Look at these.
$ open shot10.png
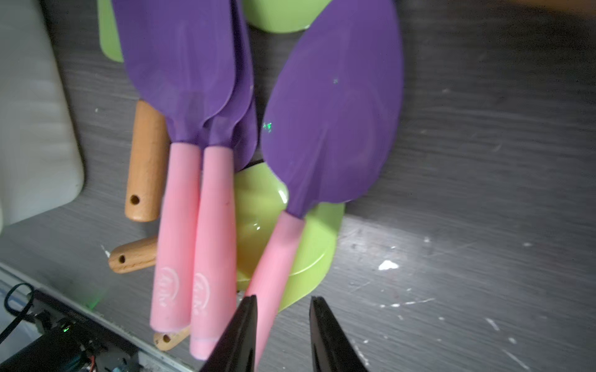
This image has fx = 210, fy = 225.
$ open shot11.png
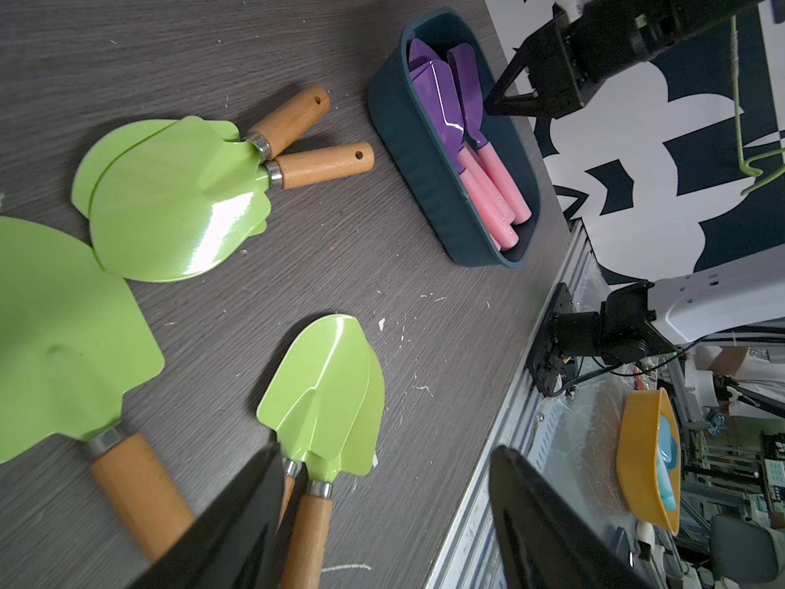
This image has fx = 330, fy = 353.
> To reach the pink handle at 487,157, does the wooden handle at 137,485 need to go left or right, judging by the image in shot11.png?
right
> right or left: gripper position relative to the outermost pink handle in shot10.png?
right
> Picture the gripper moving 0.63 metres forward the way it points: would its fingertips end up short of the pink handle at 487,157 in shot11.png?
no
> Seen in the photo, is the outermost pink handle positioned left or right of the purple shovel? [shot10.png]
left
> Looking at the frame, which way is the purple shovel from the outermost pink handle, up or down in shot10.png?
up
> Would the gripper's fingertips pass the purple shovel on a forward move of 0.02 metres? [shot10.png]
no
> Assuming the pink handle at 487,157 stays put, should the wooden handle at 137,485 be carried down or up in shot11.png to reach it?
up
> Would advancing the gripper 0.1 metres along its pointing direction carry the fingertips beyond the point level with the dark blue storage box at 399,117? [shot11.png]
no
